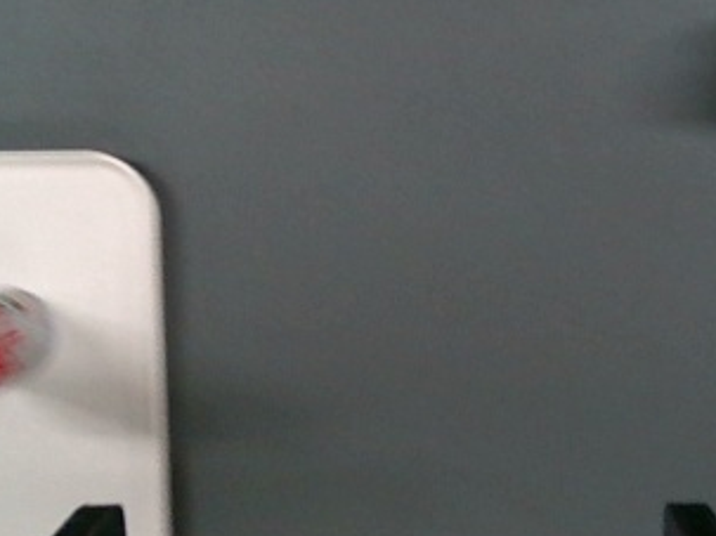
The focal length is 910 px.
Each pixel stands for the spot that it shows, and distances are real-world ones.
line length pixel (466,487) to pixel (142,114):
268 mm.
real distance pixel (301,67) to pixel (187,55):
62 mm.
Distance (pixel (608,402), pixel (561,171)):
128 mm.
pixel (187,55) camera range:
492 mm.
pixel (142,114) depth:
499 mm.
